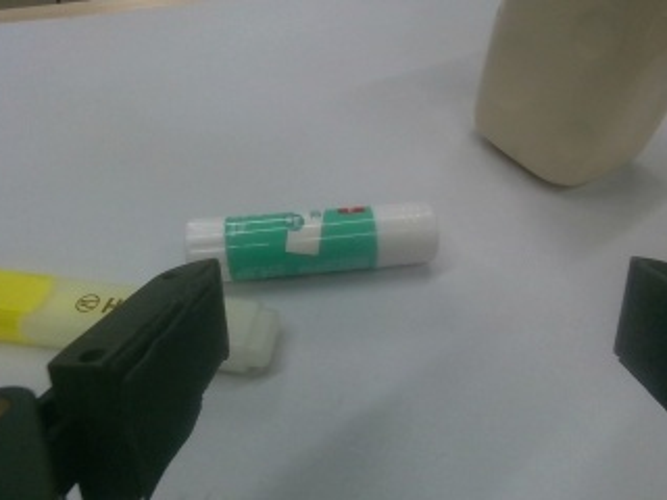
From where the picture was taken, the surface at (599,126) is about 19.5 centimeters away.
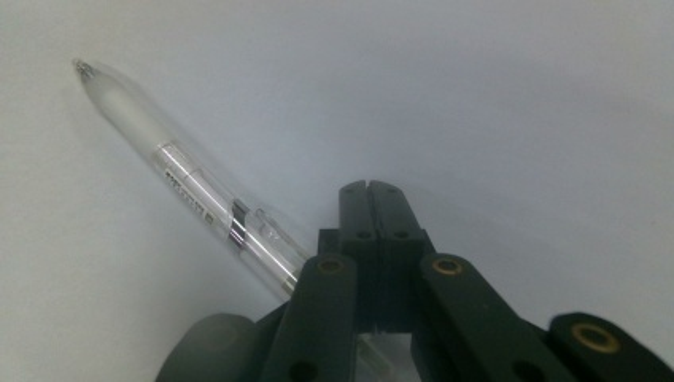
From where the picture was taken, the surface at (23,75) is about 12.7 centimeters away.
